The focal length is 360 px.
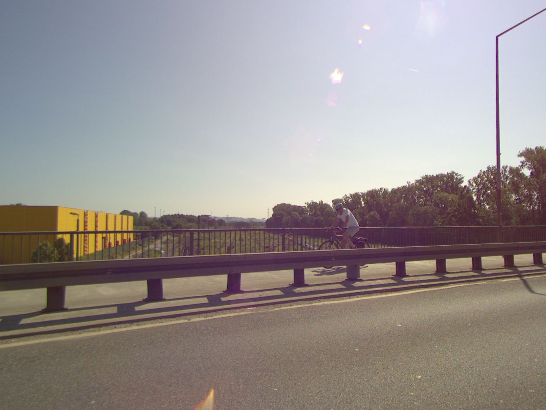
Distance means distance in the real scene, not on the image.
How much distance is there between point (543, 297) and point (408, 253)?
2.51 metres

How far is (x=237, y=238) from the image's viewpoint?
929 centimetres

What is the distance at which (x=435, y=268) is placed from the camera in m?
8.67

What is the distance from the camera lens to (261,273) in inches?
316

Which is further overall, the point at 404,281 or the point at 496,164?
the point at 496,164

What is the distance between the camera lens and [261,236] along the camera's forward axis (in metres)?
9.64

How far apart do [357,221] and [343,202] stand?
64 cm

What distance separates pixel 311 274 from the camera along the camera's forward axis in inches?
315

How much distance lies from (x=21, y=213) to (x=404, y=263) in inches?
3647

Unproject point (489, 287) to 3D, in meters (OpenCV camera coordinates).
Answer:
(4.32, 1.57, 7.07)

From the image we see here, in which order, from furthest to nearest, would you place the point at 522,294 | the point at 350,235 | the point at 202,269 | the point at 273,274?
the point at 350,235, the point at 273,274, the point at 522,294, the point at 202,269

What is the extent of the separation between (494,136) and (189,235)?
12647mm

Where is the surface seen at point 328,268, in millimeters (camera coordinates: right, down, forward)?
(1339, 1477, 8719)

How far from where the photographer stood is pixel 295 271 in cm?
697

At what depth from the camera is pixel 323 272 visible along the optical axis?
8.10 metres

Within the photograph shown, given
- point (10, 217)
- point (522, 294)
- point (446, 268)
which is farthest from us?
point (10, 217)

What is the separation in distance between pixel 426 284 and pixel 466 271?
1854mm

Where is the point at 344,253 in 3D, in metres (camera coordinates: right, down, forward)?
(1.43, 0.93, 7.21)

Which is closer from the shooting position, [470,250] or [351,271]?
[351,271]

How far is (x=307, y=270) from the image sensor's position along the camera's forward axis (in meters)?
8.67

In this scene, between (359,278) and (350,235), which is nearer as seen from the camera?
(359,278)

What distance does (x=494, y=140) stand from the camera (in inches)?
565

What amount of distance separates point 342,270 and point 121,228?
16.5 ft
